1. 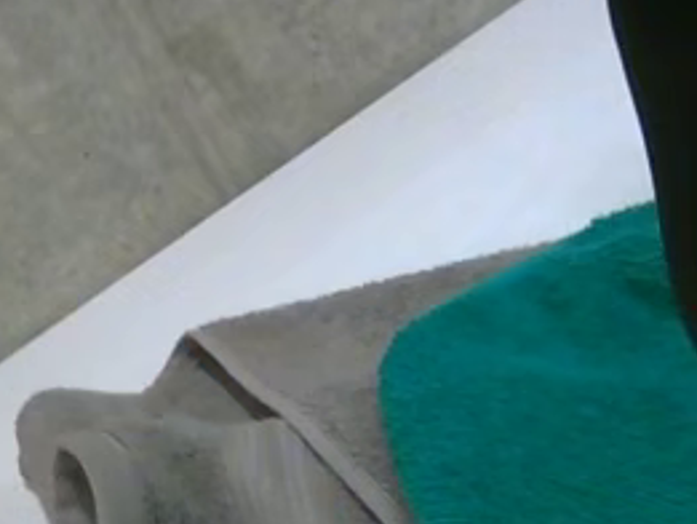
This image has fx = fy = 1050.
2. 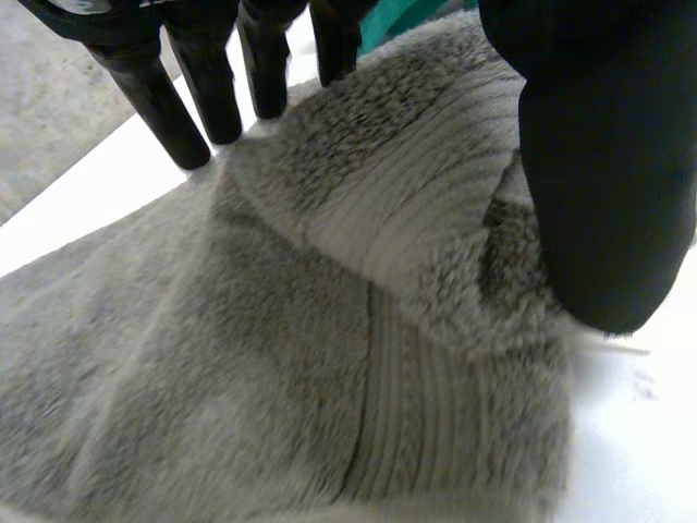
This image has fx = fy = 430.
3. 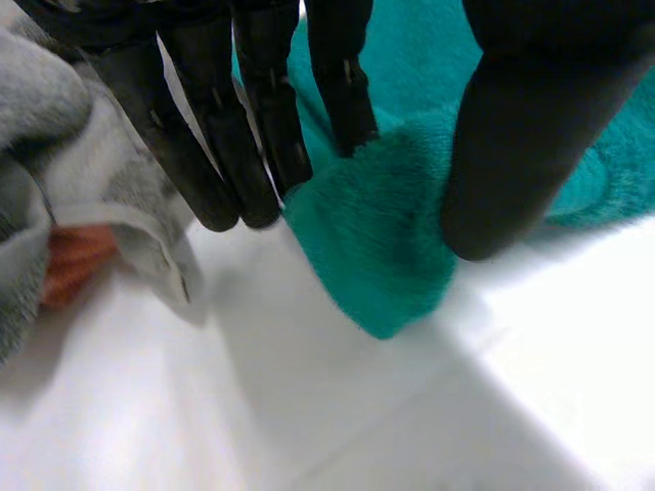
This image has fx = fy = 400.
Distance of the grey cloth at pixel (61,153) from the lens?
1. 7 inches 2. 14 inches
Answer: 1.
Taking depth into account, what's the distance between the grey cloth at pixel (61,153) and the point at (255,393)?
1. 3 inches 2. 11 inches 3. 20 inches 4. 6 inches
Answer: 4.
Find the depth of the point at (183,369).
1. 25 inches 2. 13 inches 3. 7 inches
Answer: 3.
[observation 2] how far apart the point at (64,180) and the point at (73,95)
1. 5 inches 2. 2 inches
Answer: 1.
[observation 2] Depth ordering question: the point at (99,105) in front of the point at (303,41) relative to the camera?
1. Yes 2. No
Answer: 2.
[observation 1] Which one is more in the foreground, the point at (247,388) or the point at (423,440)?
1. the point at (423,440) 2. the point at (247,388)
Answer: 1.
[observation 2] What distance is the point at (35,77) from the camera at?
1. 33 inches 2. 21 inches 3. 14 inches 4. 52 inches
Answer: 2.
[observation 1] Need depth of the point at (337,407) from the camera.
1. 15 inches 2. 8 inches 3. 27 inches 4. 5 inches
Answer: 1.
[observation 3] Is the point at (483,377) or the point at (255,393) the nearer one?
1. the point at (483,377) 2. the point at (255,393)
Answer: 1.
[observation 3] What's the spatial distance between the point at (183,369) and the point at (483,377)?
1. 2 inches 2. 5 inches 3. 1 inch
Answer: 2.
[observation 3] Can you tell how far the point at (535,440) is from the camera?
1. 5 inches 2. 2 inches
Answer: 1.
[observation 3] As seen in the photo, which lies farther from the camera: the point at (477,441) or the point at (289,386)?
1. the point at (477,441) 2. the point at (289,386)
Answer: 2.
